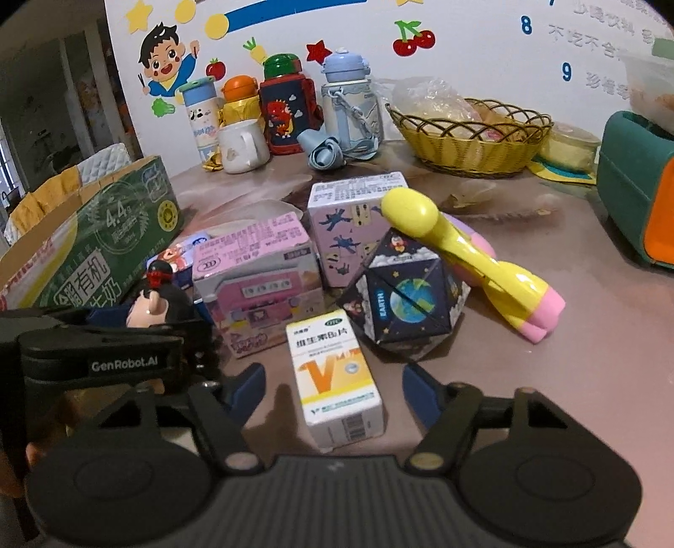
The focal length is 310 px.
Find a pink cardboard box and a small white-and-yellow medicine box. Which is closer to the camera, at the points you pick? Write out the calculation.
Pink cardboard box: pixel (256, 278), depth ≈ 17.1 cm
Small white-and-yellow medicine box: pixel (340, 398), depth ≈ 13.6 cm
Depths: 13.6 < 17.1
Closer: small white-and-yellow medicine box
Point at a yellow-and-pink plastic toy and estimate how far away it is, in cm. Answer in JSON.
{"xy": [530, 305], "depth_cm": 16.2}
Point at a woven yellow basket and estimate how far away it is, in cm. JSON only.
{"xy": [501, 143], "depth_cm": 31.0}
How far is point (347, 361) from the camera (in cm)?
15.0
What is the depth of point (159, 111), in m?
0.631
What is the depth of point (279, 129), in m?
0.521
